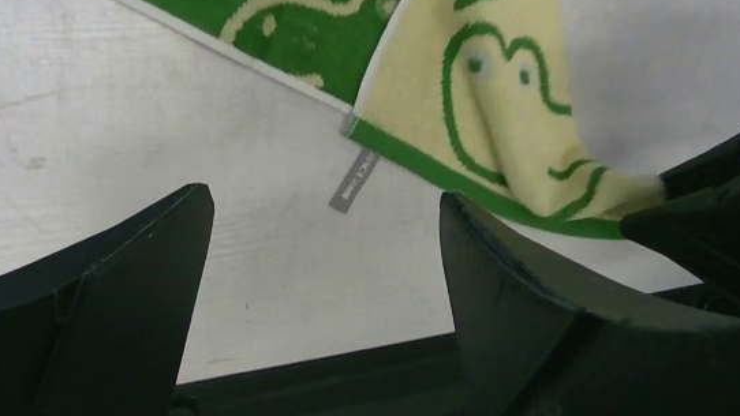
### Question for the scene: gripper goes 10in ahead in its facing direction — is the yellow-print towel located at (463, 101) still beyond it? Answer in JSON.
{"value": false}

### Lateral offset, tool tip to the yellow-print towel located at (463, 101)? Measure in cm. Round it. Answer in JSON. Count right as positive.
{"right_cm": 8}

